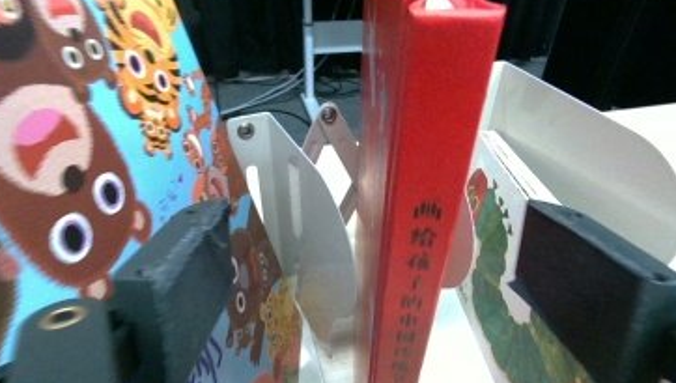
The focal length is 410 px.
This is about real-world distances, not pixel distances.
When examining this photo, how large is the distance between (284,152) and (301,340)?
0.139m

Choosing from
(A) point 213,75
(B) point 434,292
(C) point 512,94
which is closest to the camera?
(B) point 434,292

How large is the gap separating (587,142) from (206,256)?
20.2 cm

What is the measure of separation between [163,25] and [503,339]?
24.8cm

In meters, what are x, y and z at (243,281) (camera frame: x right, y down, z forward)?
(-0.045, 0.043, 0.194)

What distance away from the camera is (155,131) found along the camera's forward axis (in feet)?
0.450

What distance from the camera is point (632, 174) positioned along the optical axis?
186mm

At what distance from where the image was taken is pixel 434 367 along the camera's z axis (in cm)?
27.0

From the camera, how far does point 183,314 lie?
6.9cm

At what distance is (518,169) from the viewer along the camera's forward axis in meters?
0.236

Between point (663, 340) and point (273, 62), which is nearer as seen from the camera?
point (663, 340)

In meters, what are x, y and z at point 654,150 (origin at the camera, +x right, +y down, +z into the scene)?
(0.138, -0.018, 0.174)

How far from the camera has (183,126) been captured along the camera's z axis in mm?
156

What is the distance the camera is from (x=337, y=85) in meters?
2.293

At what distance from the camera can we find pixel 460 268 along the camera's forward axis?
0.710 feet

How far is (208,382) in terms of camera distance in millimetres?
145

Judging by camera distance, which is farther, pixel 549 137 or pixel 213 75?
pixel 213 75

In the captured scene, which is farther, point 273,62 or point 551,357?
point 273,62

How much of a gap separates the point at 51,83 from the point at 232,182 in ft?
0.349

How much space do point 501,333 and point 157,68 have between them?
238 mm

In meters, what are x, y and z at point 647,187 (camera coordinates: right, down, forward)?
(0.139, -0.002, 0.180)

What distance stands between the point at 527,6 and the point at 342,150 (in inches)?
102.66

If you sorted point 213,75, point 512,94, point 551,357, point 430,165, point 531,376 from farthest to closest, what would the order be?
point 213,75 → point 512,94 → point 531,376 → point 551,357 → point 430,165
